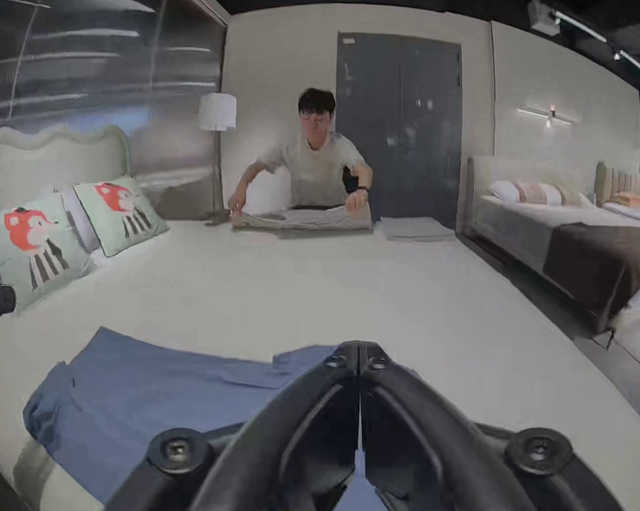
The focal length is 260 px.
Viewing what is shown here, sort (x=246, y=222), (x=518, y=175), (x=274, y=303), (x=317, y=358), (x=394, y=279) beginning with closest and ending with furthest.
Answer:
(x=317, y=358)
(x=274, y=303)
(x=394, y=279)
(x=246, y=222)
(x=518, y=175)

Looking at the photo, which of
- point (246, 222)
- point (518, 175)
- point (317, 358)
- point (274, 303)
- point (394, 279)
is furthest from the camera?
point (518, 175)

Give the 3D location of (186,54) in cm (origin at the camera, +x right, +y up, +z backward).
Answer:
(-138.3, 183.2, -178.4)

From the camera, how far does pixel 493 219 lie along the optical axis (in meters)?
2.028

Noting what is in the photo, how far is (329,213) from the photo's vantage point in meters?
1.180

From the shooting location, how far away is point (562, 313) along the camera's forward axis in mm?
1106

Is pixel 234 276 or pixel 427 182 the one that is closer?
pixel 234 276

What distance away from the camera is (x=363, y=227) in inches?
45.79

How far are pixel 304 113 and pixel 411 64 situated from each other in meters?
1.927

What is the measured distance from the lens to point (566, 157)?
214.8 cm

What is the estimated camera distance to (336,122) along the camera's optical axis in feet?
8.238

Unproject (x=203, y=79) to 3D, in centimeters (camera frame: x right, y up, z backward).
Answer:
(-131.9, 177.5, -215.4)

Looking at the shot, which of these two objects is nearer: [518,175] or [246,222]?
[246,222]

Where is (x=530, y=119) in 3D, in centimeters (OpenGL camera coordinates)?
(250.1, 164.2, -210.0)

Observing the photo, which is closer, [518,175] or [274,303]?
[274,303]

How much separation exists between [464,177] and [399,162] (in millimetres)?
798

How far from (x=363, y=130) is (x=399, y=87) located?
2.108 ft

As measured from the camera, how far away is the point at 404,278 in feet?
2.237

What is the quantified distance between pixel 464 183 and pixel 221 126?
103.41 inches

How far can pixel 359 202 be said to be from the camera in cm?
114.8

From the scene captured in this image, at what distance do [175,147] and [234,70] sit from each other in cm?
125.7

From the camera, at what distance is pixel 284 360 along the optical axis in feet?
1.360

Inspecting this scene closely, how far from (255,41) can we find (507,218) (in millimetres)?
3266
